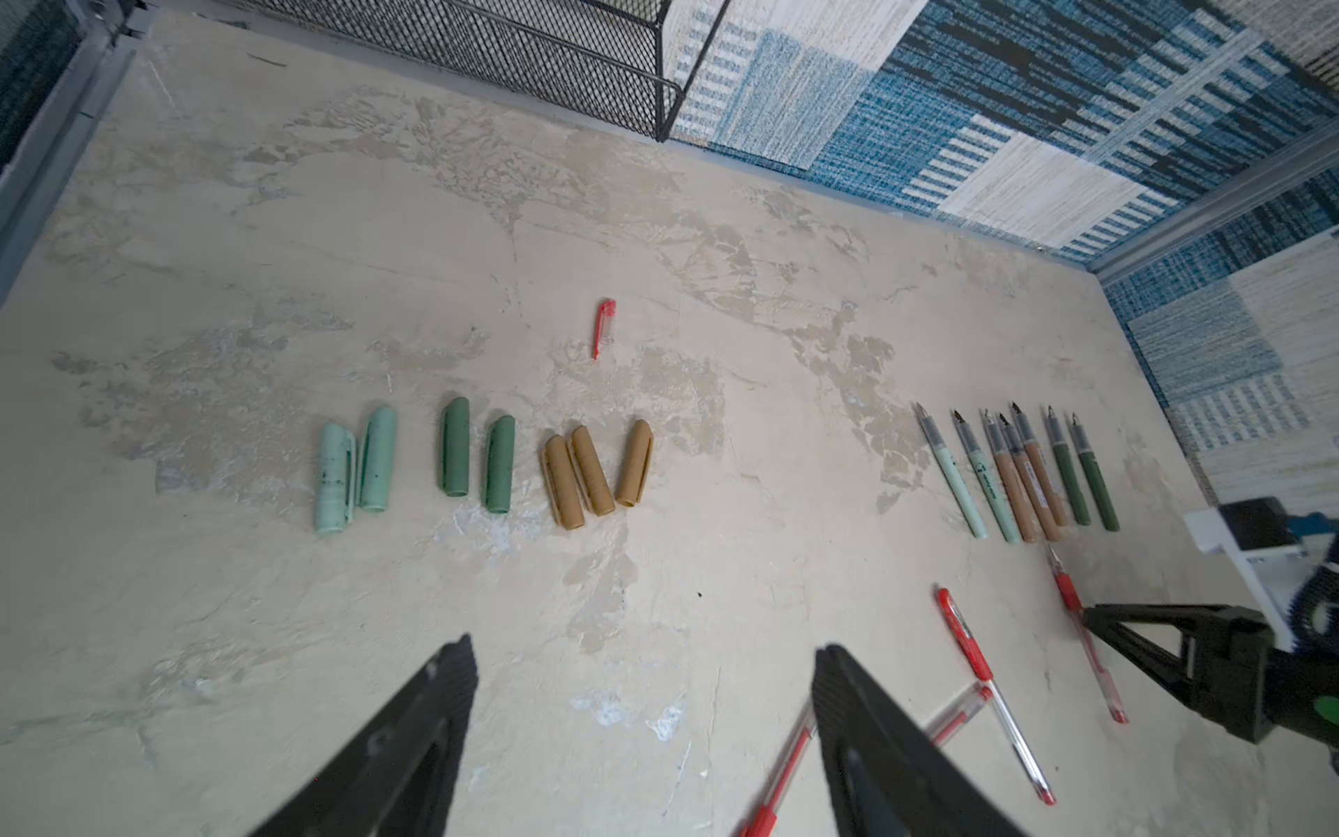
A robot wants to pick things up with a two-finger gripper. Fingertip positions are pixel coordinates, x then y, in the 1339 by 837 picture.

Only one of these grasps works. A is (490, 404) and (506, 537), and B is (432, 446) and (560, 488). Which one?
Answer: A

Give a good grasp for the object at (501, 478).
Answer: [[497, 400], [503, 541]]

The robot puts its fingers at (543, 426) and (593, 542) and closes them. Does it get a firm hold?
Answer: Yes

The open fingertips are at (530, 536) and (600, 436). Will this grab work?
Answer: No

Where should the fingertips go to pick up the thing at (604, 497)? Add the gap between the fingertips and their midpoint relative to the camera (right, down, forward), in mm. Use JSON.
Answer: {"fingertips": [[573, 550], [573, 417]], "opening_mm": 84, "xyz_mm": [-46, 47, 312]}

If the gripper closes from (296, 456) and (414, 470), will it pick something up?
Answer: Yes

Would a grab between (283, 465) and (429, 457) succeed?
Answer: Yes

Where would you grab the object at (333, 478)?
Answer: [[297, 472], [414, 468]]

